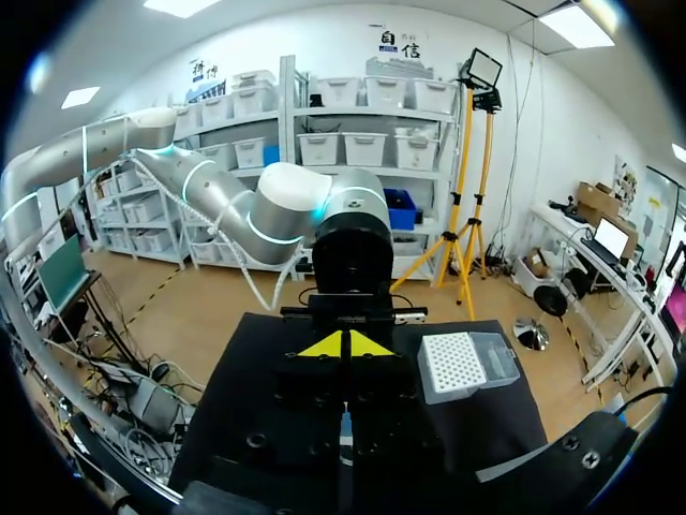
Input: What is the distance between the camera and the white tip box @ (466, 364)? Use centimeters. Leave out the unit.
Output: 33.5
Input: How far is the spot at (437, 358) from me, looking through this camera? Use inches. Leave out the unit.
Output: 13.9
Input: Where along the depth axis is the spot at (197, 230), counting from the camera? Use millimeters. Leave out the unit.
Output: 2040
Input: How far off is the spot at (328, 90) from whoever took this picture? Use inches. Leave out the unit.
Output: 50.2
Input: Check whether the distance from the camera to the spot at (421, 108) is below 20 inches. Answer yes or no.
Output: no
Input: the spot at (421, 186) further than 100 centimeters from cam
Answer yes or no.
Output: yes
